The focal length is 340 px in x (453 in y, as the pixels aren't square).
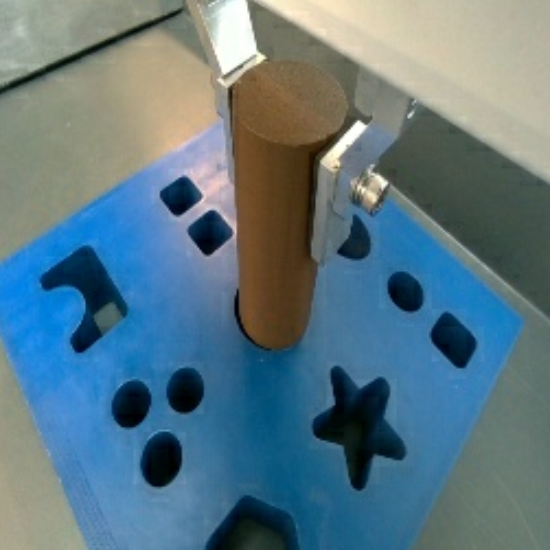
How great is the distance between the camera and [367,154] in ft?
0.352

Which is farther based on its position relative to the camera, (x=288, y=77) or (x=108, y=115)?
(x=108, y=115)

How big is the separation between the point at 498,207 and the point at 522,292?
58 mm

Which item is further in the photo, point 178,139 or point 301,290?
point 178,139

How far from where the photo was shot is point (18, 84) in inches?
13.76

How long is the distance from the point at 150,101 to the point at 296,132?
0.298 meters

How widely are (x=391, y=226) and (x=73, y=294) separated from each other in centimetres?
20.1

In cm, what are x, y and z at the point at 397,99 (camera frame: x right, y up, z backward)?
(3.3, 3.5, -9.2)

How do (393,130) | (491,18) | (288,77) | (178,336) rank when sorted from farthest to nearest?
1. (178,336)
2. (288,77)
3. (393,130)
4. (491,18)

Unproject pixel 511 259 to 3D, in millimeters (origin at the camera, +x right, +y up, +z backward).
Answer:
(190, 9, -276)

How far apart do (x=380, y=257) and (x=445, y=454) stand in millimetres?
93

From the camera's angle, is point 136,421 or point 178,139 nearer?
point 136,421

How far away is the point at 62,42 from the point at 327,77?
378 mm

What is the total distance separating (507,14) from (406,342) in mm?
150

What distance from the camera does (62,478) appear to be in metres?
0.148

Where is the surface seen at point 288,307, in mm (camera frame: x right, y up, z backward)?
(6, -11, -155)

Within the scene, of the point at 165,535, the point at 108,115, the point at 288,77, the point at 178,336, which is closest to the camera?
the point at 288,77

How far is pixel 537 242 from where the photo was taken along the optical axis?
0.258 metres

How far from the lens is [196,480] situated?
15.3 cm

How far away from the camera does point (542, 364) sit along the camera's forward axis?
0.831ft

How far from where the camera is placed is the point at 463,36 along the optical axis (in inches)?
2.58

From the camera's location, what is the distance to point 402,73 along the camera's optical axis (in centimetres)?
7.5

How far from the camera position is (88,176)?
29.9 centimetres
